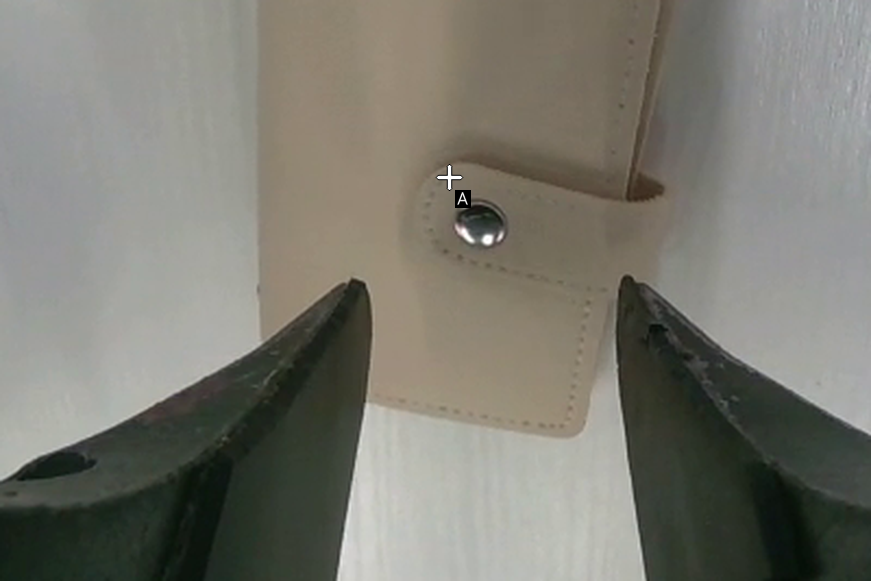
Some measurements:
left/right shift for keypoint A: Left by 8 millimeters
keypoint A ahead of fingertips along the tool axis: 20 millimeters
